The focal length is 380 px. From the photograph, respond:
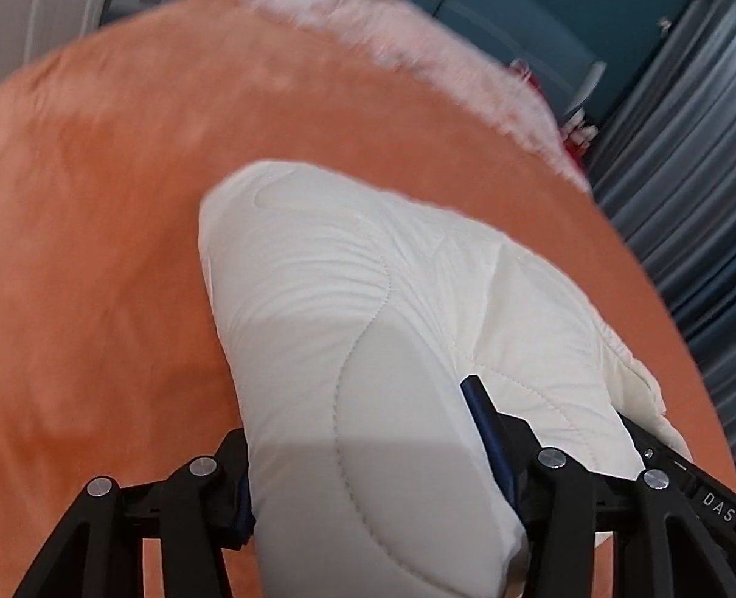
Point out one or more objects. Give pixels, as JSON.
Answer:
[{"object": "folded white jacket", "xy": [374, 384]}, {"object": "orange bed", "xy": [40, 293]}]

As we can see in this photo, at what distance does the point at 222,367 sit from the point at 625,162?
2288 millimetres

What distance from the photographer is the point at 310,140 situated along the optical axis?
454 mm

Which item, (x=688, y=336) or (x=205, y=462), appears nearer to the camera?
(x=205, y=462)

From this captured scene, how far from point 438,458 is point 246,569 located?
146mm

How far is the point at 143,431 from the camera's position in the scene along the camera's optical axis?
0.163 metres

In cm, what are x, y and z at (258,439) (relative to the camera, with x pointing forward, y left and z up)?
(8.6, 2.7, -3.5)

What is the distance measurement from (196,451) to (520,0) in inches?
80.93

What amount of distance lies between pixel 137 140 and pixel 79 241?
14.6 cm

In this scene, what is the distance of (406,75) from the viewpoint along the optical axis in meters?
1.049

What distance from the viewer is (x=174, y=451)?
0.167 metres

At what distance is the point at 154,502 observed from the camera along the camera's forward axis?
0.065 meters

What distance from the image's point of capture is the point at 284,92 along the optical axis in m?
0.521

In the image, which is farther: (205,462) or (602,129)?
(602,129)

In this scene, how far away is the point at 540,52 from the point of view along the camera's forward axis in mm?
1464

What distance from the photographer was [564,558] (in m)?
0.044

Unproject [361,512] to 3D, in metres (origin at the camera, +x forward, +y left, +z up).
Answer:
(0.064, 0.002, -0.041)

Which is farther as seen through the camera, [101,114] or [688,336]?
[688,336]
